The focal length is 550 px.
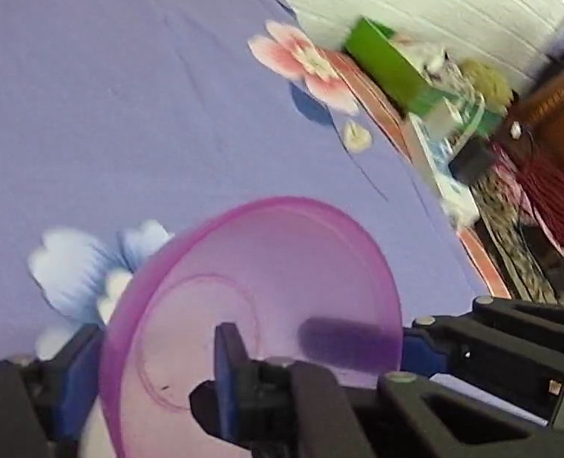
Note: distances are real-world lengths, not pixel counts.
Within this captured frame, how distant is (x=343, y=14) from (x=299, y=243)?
0.870 m

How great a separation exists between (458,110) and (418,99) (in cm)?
9.2

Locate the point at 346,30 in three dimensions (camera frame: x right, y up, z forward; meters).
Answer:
(0.125, 0.361, 0.970)

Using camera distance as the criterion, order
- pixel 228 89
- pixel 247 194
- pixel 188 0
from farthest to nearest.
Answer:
pixel 188 0, pixel 228 89, pixel 247 194

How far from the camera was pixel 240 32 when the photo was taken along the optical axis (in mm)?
583

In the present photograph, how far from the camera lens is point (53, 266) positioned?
268mm

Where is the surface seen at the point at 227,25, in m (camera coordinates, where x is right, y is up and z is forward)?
(-0.056, 0.224, 0.580)

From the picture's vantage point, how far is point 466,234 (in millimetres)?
732

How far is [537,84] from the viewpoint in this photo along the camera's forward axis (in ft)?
4.489

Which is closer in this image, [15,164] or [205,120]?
[15,164]

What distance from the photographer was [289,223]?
15.8cm

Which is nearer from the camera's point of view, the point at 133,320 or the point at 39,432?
the point at 39,432

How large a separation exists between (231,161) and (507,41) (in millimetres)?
1047

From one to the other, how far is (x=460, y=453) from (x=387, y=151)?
496 millimetres

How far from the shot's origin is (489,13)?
1.083m

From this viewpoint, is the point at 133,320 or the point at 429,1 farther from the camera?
the point at 429,1

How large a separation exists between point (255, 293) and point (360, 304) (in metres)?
0.033

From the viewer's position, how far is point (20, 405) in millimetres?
78

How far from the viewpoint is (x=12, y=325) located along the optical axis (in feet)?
0.767

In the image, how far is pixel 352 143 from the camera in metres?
0.523

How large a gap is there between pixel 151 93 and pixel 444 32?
33.53 inches

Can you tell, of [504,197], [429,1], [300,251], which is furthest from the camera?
[429,1]

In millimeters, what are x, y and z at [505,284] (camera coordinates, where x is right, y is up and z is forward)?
(305, -76, 707)
